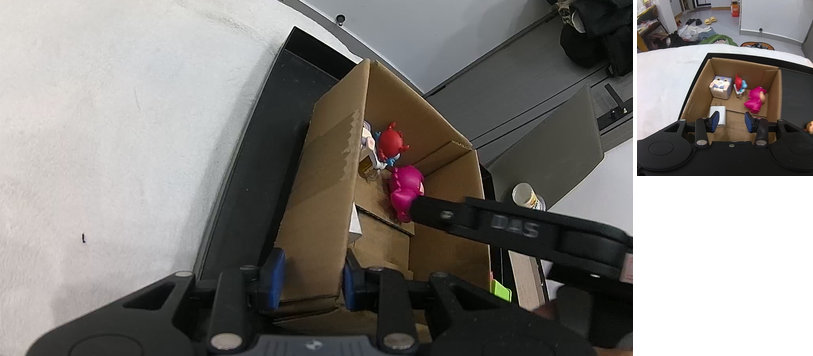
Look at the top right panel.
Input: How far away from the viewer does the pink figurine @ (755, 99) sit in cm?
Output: approximately 21.7 centimeters
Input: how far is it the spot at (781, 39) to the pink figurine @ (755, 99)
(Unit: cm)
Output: approximately 132.3 centimeters
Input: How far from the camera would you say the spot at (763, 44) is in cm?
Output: approximately 106.3 centimeters
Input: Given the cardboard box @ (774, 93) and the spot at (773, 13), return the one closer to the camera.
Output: the cardboard box @ (774, 93)
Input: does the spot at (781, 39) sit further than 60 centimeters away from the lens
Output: yes
